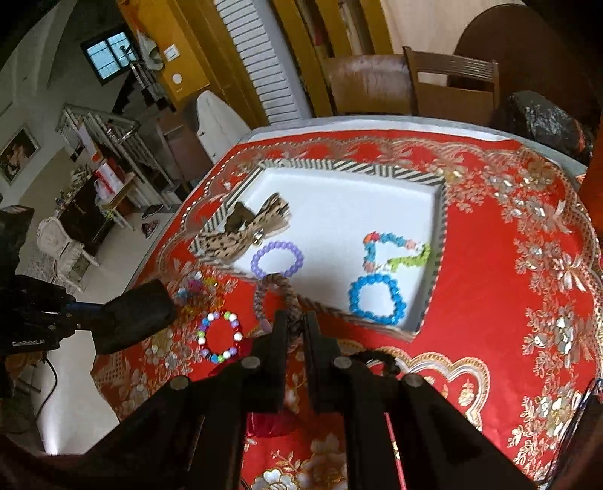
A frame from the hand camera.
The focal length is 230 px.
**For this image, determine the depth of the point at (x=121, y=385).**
26.5 centimetres

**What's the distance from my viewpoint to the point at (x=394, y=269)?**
24.6 centimetres

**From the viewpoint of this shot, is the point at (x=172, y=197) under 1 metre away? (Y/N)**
N

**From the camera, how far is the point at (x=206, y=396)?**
6.5 centimetres

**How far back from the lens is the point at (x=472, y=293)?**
19.9 centimetres

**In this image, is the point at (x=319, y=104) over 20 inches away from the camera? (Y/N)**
Y

